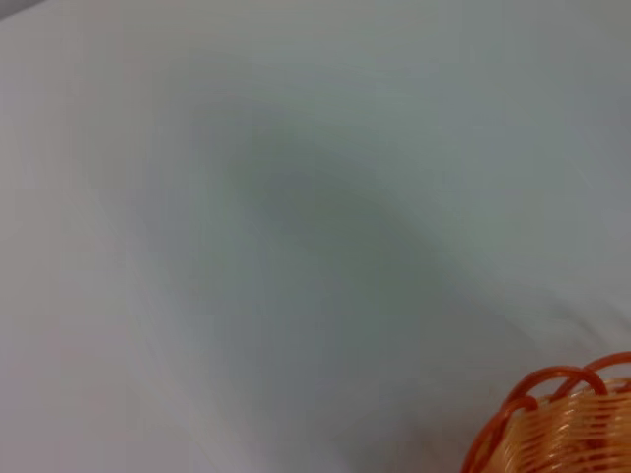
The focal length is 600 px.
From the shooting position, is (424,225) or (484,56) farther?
(484,56)

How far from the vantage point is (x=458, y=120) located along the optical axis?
1.003ft

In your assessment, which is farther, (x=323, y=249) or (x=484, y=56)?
(x=484, y=56)

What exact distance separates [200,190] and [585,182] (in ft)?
0.61

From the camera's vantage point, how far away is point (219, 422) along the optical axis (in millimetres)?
215

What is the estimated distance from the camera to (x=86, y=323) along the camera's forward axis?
225mm

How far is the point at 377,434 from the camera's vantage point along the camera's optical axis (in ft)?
0.73

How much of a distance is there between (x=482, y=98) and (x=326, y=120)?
87 millimetres

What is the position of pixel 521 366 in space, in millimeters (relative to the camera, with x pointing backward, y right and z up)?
(-244, 86, -51)

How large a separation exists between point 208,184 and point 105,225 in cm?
4.6

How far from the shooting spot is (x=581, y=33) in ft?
1.17

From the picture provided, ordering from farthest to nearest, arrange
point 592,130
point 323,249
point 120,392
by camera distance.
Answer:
1. point 592,130
2. point 323,249
3. point 120,392

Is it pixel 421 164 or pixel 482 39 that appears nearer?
pixel 421 164

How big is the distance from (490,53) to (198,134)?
0.17 m

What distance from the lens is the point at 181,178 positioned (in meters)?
0.26

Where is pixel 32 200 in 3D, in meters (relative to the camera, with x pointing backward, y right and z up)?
(-0.246, -0.112, 0.016)

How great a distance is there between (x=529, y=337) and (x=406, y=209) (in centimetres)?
7.5

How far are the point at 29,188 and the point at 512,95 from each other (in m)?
0.24

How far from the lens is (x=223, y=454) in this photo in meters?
0.21

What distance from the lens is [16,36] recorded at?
0.29 meters

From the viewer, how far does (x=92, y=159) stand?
10.26 inches

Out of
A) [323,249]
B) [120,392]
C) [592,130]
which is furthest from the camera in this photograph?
[592,130]

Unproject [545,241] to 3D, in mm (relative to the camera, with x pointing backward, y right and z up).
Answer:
(-277, 108, -1)
